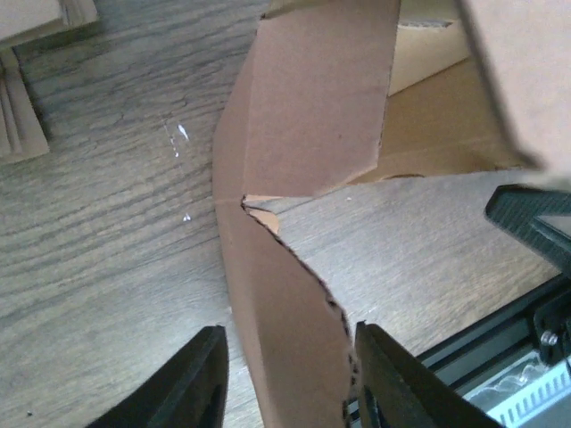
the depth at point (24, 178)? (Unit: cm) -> 23.0
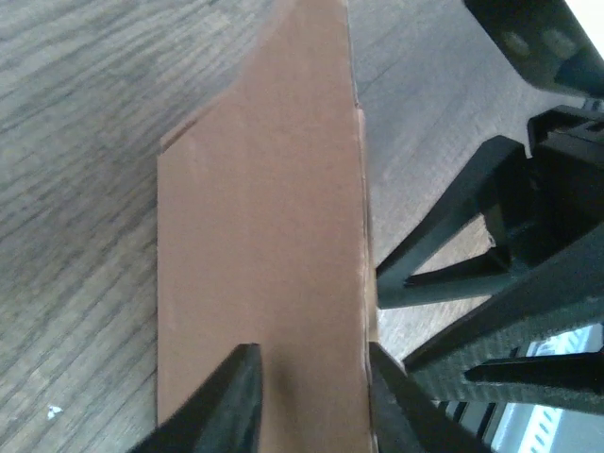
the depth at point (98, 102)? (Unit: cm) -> 18.5
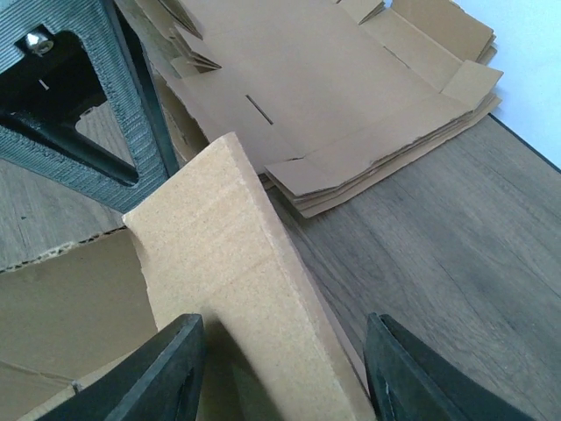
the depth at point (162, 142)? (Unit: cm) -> 12.2
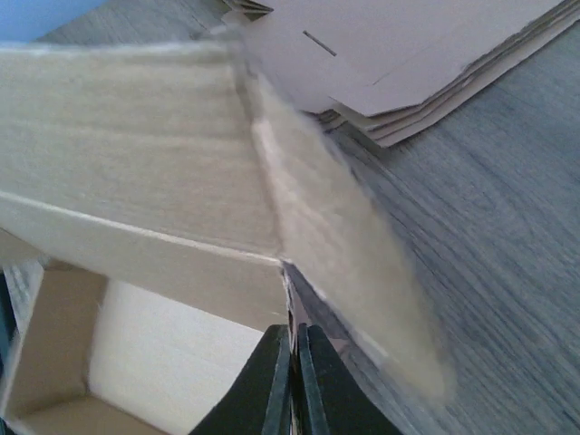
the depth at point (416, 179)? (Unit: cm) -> 30.1
